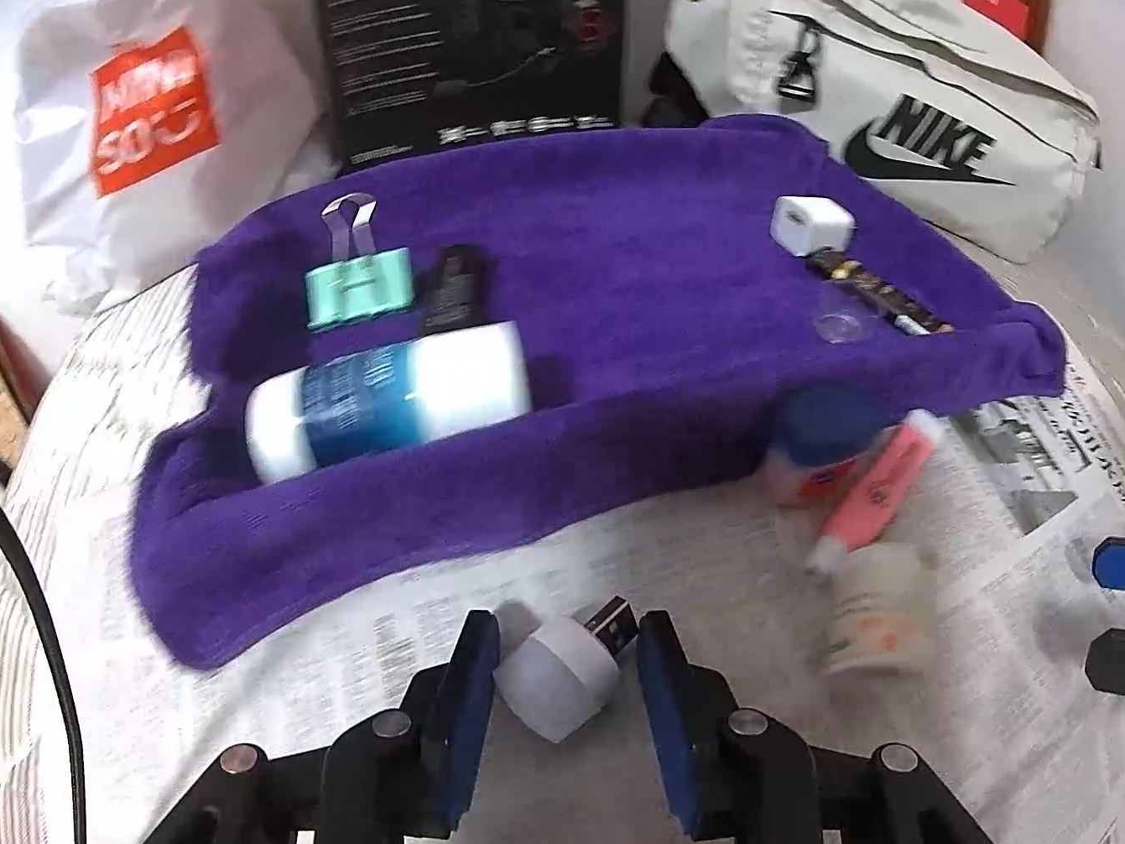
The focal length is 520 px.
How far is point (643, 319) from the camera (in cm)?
18.8
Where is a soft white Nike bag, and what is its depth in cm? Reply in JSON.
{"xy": [903, 114], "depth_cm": 21.8}
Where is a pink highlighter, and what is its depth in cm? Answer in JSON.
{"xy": [869, 500], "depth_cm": 13.5}
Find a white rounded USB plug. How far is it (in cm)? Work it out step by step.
Position in the image: (567, 668)
Edge pixels: (540, 625), (609, 700)
Span in pixels = √((609 − 540)² + (700 − 625)²) = 102 px
True span ≈ 2.2 cm
Depth = focal length × true span / span in pixels = 520 × 2.2 / 102 = 11.2 cm
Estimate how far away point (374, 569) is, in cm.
13.2
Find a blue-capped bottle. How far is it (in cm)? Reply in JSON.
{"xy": [827, 433], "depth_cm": 12.2}
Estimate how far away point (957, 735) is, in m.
0.103
